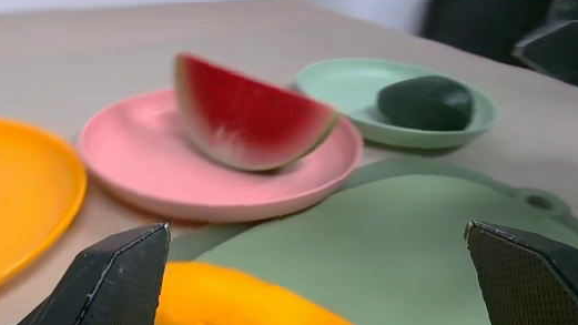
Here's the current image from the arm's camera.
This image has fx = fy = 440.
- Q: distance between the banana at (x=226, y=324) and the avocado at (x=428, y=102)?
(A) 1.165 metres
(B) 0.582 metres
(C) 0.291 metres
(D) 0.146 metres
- (C) 0.291 metres
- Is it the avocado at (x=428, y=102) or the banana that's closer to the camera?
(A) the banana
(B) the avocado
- (A) the banana
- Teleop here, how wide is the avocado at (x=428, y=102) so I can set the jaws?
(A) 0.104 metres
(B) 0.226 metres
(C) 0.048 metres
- (C) 0.048 metres
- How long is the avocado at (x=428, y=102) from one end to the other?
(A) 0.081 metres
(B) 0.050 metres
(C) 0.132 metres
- (A) 0.081 metres
